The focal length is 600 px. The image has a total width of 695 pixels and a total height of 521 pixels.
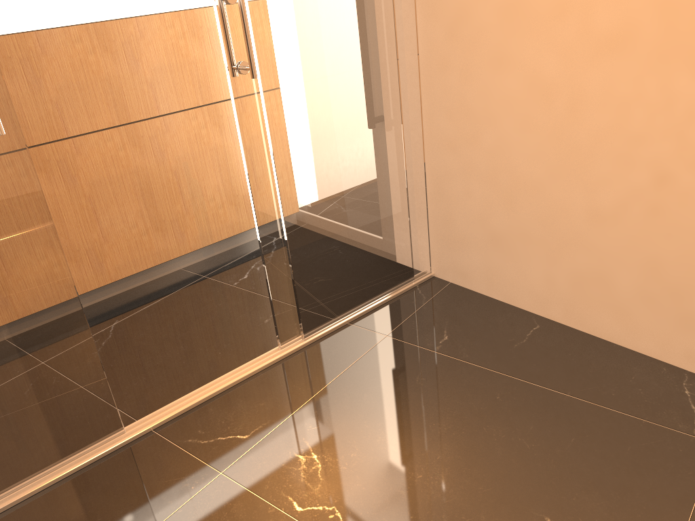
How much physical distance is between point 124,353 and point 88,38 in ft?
5.16

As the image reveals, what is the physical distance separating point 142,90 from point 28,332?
1692mm

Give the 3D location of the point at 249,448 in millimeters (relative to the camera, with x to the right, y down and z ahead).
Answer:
(-360, 689, 2209)

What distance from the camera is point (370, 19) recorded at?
2.54m

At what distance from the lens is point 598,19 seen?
2109mm

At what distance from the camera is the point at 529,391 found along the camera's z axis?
91.5 inches

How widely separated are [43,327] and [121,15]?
1.82m

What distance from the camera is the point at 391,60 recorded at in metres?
2.68

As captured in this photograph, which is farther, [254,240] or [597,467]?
[254,240]

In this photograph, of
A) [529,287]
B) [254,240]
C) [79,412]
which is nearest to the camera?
[79,412]

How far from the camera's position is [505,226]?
2763 mm

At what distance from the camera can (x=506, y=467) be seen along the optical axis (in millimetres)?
1991

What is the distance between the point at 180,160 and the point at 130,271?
703mm

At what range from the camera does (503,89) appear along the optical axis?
2.51 m

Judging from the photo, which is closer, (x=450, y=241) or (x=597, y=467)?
(x=597, y=467)

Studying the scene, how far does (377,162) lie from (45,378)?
1.62 meters

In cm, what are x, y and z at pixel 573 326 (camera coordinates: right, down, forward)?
(100, 29, 267)

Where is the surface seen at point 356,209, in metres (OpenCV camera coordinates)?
(0.04, -0.23, 2.78)

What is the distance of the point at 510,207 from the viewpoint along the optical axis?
2.70 meters

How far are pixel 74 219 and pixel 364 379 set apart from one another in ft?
5.92

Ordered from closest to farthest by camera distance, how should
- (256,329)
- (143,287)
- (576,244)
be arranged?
1. (576,244)
2. (256,329)
3. (143,287)

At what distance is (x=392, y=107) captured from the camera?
276cm

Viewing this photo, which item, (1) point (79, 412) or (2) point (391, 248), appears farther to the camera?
(2) point (391, 248)
